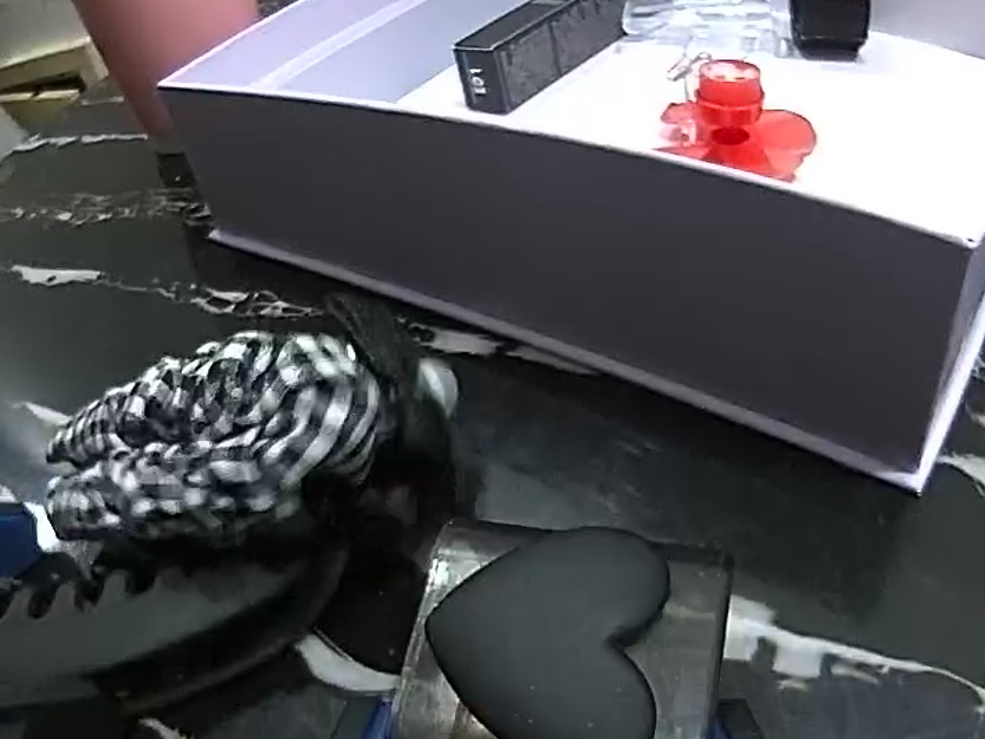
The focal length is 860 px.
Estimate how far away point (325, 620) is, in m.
0.160
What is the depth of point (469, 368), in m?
0.199
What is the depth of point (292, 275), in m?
0.235
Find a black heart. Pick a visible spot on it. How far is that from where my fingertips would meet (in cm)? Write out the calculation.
Where the fingertips would meet: pixel (556, 730), depth: about 12.9 cm
Black heart: pixel (532, 634), depth: about 10.7 cm
Ahead = object depth - fingertip depth = 10.7 - 12.9 = -2.2 cm
Right of the fingertips: about -0.3 cm
Down from the fingertips: about -1.9 cm
Distance = sqrt(ahead^2 + right^2 + down^2) = sqrt((-2.2)^2 + (-0.3)^2 + (-1.9)^2) = 2.9 cm
